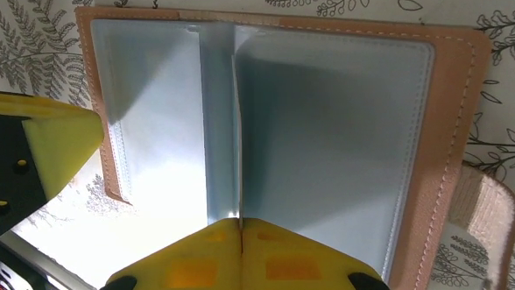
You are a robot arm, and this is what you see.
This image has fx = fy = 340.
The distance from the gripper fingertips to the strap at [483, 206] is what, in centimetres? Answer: Roughly 7.5 cm.
